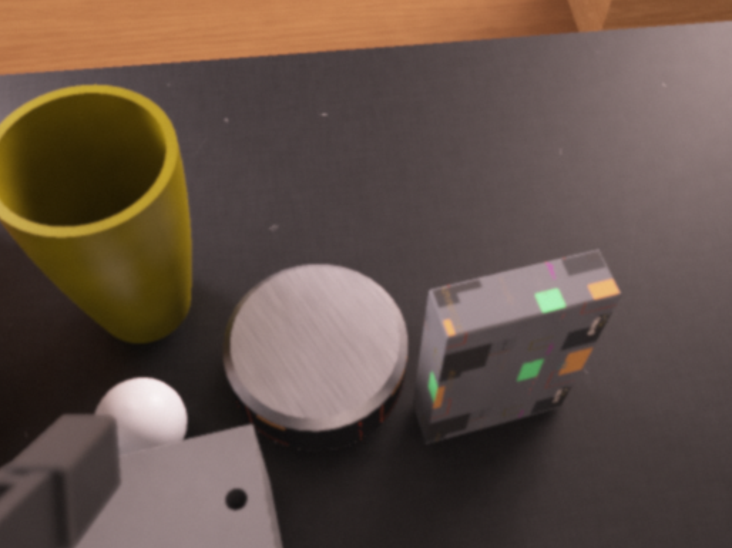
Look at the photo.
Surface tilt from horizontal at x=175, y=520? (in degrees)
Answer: 0
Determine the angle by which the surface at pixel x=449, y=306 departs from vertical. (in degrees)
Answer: 90
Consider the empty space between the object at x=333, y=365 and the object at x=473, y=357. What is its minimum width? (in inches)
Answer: 0.3
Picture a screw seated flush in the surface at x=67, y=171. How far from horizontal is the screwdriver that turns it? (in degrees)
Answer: 6
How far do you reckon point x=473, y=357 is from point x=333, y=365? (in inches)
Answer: 3.1
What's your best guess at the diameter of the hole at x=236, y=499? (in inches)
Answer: 0.3
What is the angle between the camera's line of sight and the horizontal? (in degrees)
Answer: 59
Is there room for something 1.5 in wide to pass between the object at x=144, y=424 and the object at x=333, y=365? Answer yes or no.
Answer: No
